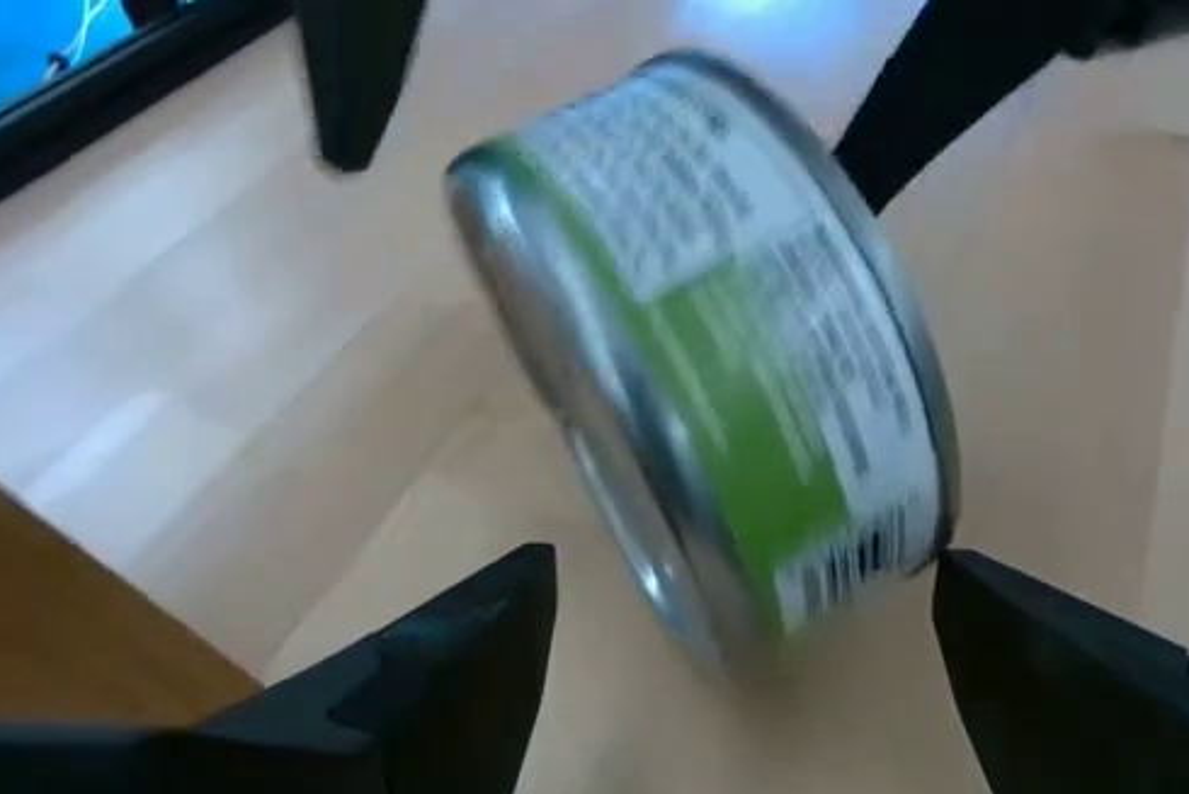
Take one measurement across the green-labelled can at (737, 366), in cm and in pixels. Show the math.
Real size ≈ 7.0 cm
Opposite edges: (595, 95), (854, 590)
Apparent size = √((854 - 595)² + (590 - 95)²) = 559 px
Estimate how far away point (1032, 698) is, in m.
0.080
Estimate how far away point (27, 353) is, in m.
0.219
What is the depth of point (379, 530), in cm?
16.2
